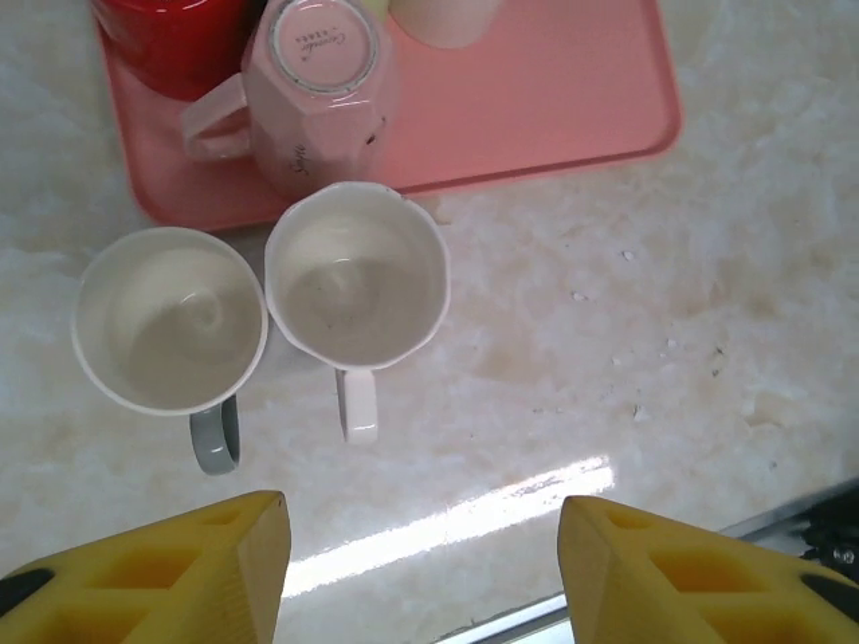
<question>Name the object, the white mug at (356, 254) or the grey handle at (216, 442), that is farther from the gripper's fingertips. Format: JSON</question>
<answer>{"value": "white mug"}</answer>
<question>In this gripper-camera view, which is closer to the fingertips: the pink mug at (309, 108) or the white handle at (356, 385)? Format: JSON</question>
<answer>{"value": "white handle"}</answer>
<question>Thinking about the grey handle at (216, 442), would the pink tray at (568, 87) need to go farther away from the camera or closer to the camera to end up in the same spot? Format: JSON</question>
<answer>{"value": "closer"}</answer>
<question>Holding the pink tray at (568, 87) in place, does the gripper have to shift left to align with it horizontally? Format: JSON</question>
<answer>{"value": false}</answer>
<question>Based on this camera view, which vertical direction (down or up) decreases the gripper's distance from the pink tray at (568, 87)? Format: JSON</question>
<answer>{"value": "up"}</answer>
